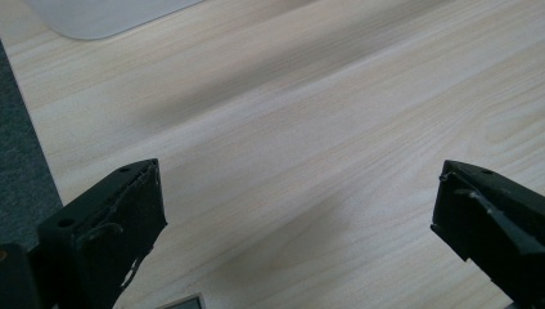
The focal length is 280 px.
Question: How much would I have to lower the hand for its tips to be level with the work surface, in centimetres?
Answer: approximately 2.7 cm

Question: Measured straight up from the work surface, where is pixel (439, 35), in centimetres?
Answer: approximately 0.0 cm

